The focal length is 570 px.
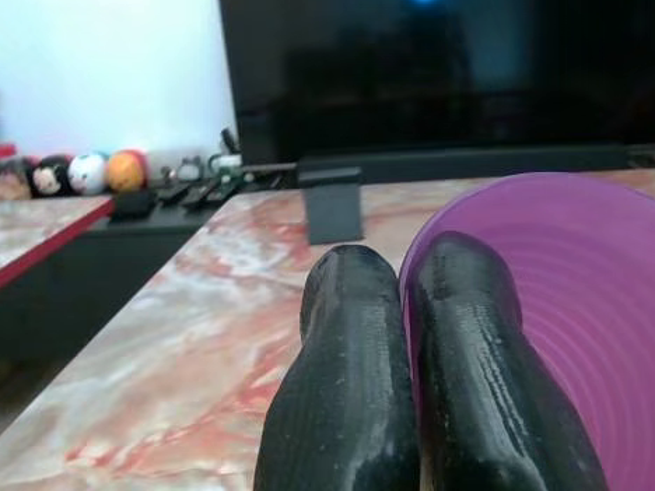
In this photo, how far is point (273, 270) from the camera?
0.61 meters

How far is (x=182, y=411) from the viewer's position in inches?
15.45

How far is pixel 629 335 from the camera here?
4.83 inches

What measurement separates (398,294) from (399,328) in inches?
0.44

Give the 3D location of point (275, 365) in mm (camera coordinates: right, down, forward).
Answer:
(-39, 91, 433)

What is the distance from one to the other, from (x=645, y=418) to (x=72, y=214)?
3.064ft

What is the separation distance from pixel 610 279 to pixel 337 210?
0.55 metres

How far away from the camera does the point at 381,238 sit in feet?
2.18

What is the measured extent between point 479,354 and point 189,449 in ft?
1.07

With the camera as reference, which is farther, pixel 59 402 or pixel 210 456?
pixel 59 402

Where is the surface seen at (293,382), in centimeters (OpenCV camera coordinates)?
(-0.4, 1.7, 6.9)

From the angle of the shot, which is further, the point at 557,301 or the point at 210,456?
the point at 210,456

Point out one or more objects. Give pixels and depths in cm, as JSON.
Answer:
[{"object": "purple cup", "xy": [634, 383], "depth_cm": 12.2}]

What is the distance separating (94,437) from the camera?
1.242 ft

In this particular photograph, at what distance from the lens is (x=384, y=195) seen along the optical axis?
32.91 inches

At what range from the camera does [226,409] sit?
39.0 cm

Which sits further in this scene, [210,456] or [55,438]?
[55,438]

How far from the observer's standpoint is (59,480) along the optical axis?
0.34 metres
